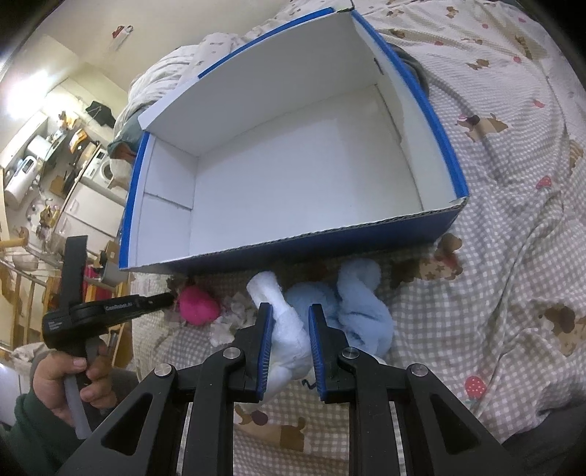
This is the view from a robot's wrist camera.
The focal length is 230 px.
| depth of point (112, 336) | 87.3 cm |
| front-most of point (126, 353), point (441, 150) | point (441, 150) |
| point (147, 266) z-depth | 18.9 cm |
